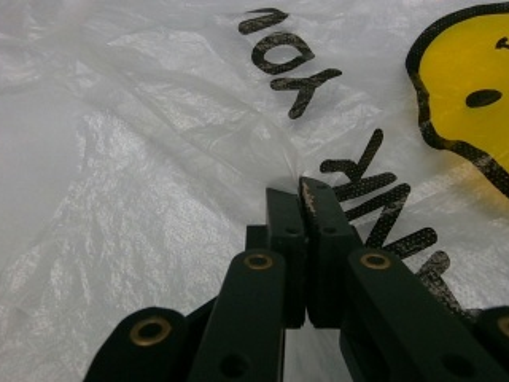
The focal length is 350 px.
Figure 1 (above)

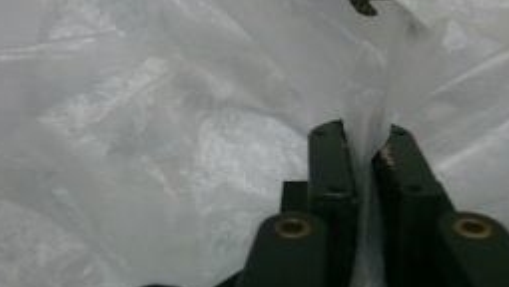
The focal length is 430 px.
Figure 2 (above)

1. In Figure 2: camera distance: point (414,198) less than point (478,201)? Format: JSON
{"value": true}
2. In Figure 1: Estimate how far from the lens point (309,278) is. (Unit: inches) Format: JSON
{"value_in": 3.1}
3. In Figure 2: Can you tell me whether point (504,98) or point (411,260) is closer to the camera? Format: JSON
{"value": "point (411,260)"}
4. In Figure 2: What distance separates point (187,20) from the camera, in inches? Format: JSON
{"value_in": 5.8}
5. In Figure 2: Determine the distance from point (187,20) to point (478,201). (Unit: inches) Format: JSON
{"value_in": 4.2}
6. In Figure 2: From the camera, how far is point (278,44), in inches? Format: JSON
{"value_in": 5.7}
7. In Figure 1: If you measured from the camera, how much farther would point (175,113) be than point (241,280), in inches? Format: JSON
{"value_in": 3.2}
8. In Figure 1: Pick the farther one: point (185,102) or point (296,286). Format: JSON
{"value": "point (185,102)"}
